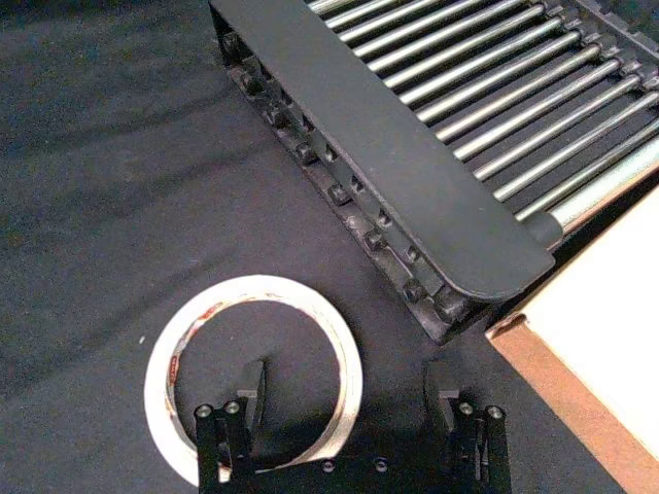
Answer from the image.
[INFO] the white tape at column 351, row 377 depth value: 17.5 cm
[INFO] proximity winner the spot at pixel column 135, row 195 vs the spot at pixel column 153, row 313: The spot at pixel column 153, row 313
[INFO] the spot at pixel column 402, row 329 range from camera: 19.3 cm
